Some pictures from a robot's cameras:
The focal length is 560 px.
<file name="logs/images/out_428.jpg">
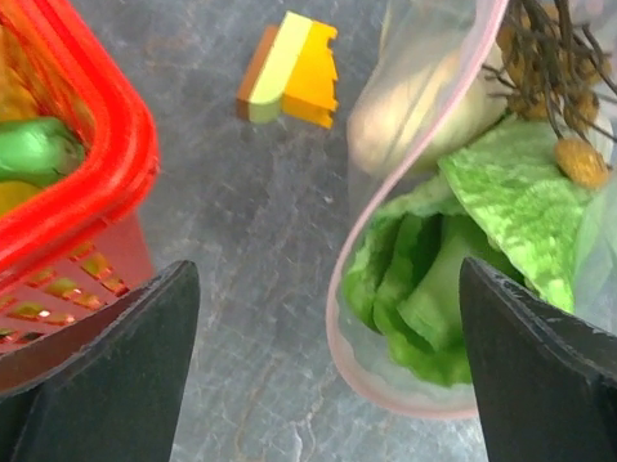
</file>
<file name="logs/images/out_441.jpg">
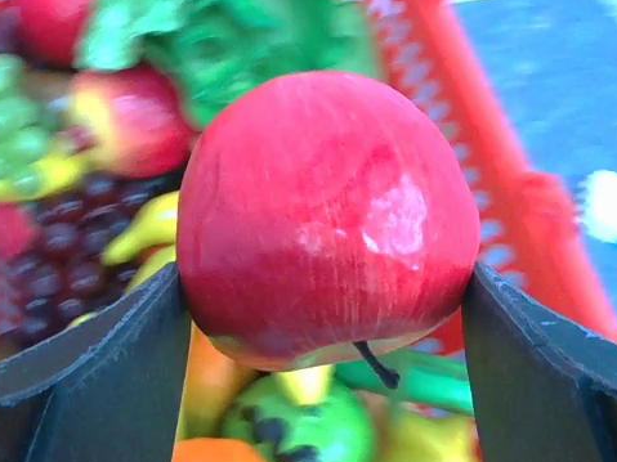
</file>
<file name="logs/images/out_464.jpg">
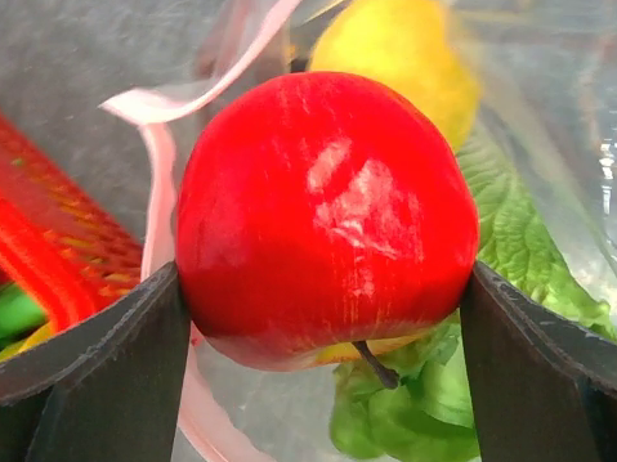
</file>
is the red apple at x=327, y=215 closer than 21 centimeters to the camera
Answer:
Yes
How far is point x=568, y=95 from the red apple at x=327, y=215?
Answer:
36.7 centimeters
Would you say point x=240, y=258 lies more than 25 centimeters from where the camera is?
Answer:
No
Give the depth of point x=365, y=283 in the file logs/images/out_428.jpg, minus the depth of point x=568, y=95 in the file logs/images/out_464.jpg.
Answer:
-20.7 centimeters
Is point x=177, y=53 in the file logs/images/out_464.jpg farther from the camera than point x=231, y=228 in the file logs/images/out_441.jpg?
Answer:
Yes
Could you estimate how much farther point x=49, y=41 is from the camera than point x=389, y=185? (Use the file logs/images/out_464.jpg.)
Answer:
40.1 centimeters
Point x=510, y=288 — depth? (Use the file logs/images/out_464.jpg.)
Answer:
12.0 centimeters
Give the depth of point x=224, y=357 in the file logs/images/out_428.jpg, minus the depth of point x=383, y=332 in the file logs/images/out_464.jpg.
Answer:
24.4 centimeters
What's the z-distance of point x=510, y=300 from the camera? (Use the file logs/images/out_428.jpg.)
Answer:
11.0 centimeters
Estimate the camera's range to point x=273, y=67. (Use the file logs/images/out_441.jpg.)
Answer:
31.8 centimeters
